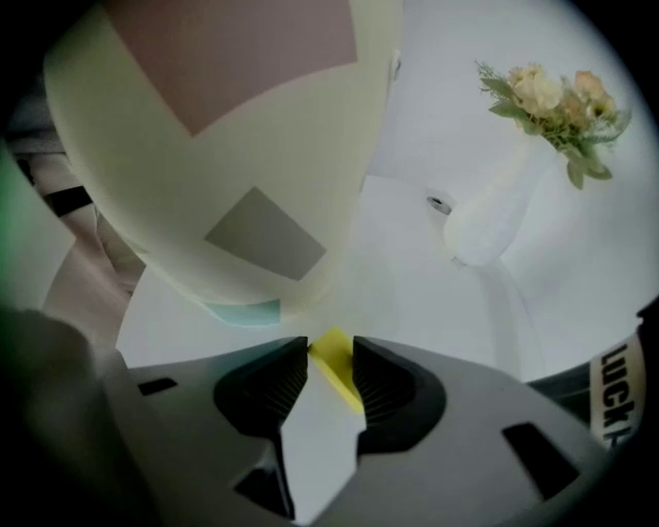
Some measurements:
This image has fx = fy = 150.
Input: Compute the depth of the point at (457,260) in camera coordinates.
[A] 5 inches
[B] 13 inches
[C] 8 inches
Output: [C] 8 inches
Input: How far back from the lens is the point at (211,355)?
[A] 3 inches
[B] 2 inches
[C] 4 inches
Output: [C] 4 inches
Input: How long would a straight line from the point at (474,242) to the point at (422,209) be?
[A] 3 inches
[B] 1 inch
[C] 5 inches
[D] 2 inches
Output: [C] 5 inches
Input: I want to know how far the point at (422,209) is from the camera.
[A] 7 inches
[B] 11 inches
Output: [B] 11 inches
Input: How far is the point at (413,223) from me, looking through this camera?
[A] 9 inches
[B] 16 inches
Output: [A] 9 inches
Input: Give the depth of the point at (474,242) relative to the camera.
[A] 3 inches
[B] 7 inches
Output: [B] 7 inches
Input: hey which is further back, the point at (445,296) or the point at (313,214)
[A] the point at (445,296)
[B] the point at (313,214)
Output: [A] the point at (445,296)
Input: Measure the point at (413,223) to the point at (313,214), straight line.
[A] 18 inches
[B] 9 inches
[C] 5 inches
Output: [B] 9 inches
